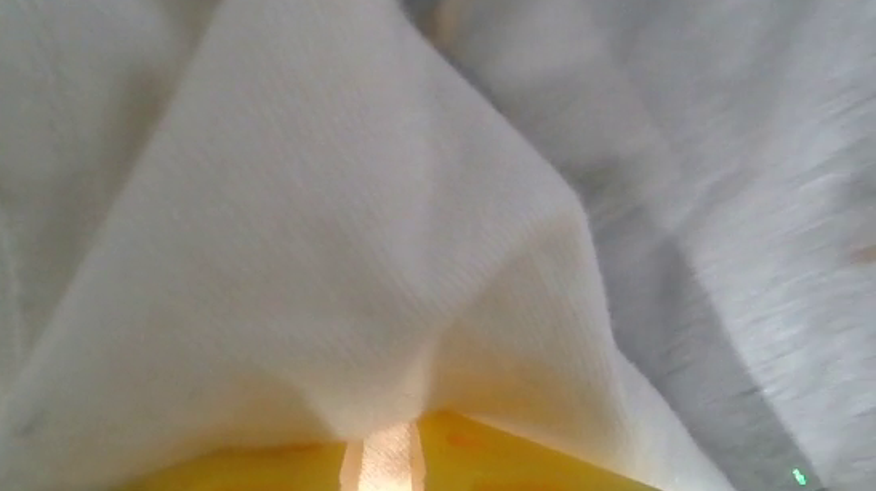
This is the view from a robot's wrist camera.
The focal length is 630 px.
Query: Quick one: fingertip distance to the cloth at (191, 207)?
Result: Around 4.9 cm
